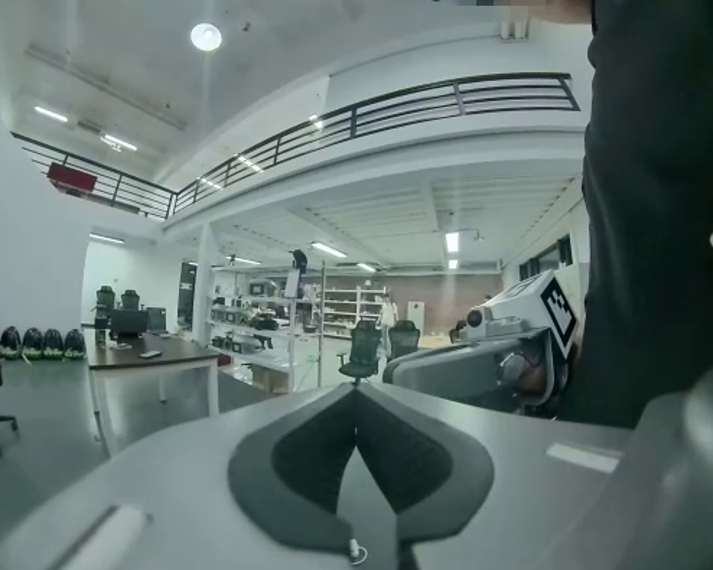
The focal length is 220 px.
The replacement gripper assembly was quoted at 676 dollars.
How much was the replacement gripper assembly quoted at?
676 dollars
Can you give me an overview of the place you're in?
I'm in a large, white-walled indoor workspace with an upper level overlooking the main floor. There are desks, office chairs and shelves full of equipment, and a person in dark clothing stands close by on the right.
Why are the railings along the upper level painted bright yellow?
They aren't yellow; they're dark.
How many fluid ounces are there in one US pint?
There are 16 US fluid ounces in one US pint.
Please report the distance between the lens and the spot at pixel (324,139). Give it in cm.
About 256 cm
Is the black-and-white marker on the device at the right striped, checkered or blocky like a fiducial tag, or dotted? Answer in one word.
Blocky
